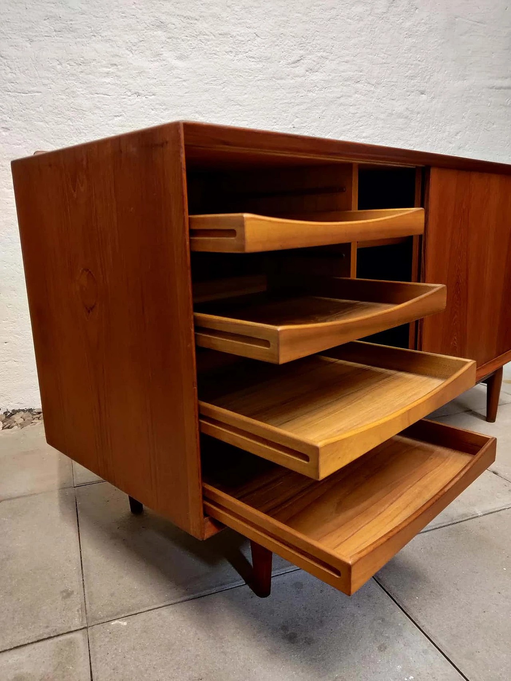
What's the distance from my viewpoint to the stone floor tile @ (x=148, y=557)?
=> about 1231 millimeters
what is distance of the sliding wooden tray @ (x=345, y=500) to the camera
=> about 1080 millimeters
